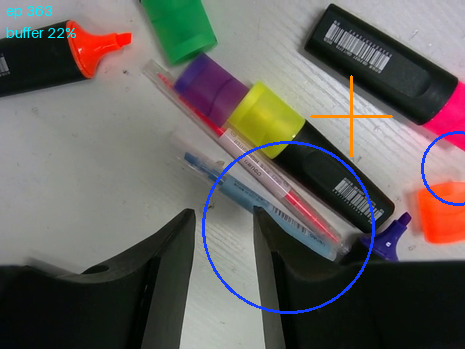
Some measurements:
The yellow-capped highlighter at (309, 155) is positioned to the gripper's right.
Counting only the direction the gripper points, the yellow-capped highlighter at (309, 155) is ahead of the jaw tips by 20 millimetres.
